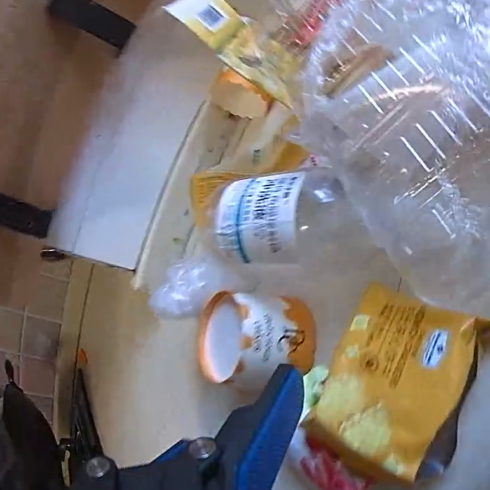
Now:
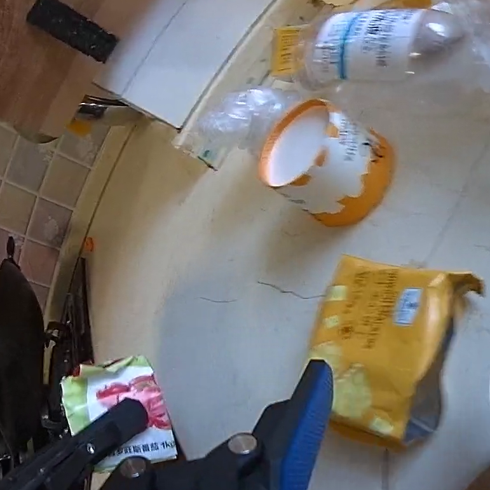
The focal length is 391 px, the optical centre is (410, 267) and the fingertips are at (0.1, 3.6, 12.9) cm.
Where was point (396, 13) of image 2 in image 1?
[278, 185]
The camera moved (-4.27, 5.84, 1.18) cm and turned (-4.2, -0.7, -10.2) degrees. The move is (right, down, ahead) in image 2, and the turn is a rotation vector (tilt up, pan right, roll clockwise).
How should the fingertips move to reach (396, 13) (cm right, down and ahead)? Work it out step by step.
Match in image 1: (278, 185)
Lens distortion: too large to triangulate
Depth by eye ≈ 14.6 cm
Right of the camera ≈ -0.6 cm
Down from the camera ≈ -11.2 cm
From the fingertips = (right, down, depth) − fingertips = (-0.6, -11.2, 14.6) − (0.1, 3.6, 12.9) = (-0.7, -14.8, 1.7) cm
Would closing now pinch that exact spot? no
